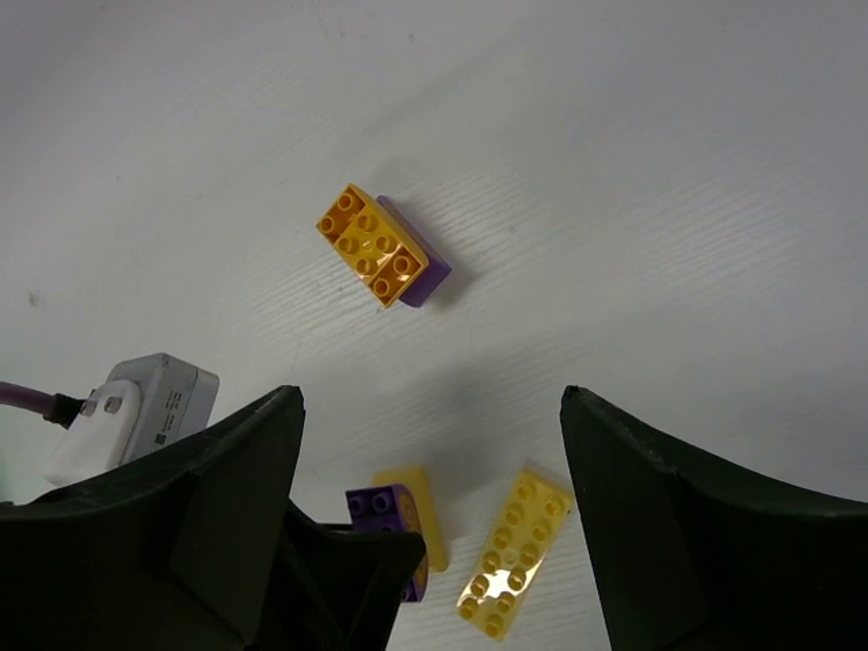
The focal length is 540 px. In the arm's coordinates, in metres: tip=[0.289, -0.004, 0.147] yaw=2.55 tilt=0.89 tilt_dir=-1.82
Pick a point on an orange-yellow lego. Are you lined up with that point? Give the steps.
Orange-yellow lego: pixel (366, 236)
Spot straight below the gripper: (539, 352)
Error right in the image ≈ -0.081 m
Error up in the image ≈ 0.062 m
Image right, in the arm's axes = (cos(yaw), sin(yaw)) = (cos(2.55), sin(2.55)) = (-0.830, 0.558)
Image up, in the arm's axes = (-sin(yaw), cos(yaw)) = (-0.558, -0.830)
Move = error right × image right + error up × image up = -0.081 × (-0.830, 0.558) + 0.062 × (-0.558, -0.830) = (0.033, -0.097) m
New position = tip + move = (0.289, -0.004) + (0.033, -0.097) = (0.322, -0.101) m
Length of the move = √(0.033² + (-0.097)²) = 0.102 m
Lined up (within 0.02 m)? 0.102 ≥ 0.02, so no
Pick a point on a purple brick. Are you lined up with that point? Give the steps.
Purple brick: pixel (438, 270)
Spot straight below the gripper: (539, 352)
Error right in the image ≈ -0.053 m
Error up in the image ≈ 0.044 m
Image right, in the arm's axes = (cos(yaw), sin(yaw)) = (cos(2.55), sin(2.55)) = (-0.830, 0.558)
Image up, in the arm's axes = (-sin(yaw), cos(yaw)) = (-0.558, -0.830)
Move = error right × image right + error up × image up = -0.053 × (-0.830, 0.558) + 0.044 × (-0.558, -0.830) = (0.019, -0.066) m
New position = tip + move = (0.289, -0.004) + (0.019, -0.066) = (0.308, -0.070) m
Length of the move = √(0.019² + (-0.066)²) = 0.069 m
Lined up (within 0.02 m)? 0.069 ≥ 0.02, so no
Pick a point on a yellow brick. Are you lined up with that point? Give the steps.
Yellow brick: pixel (535, 509)
Spot straight below the gripper: (539, 352)
Error right in the image ≈ 0.000 m
Error up in the image ≈ -0.082 m
Image right, in the arm's axes = (cos(yaw), sin(yaw)) = (cos(2.55), sin(2.55)) = (-0.830, 0.558)
Image up, in the arm's axes = (-sin(yaw), cos(yaw)) = (-0.558, -0.830)
Move = error right × image right + error up × image up = 0.000 × (-0.830, 0.558) + (-0.082) × (-0.558, -0.830) = (0.046, 0.068) m
New position = tip + move = (0.289, -0.004) + (0.046, 0.068) = (0.335, 0.064) m
Length of the move = √(0.046² + 0.068²) = 0.082 m
Lined up (within 0.02 m)? 0.082 ≥ 0.02, so no
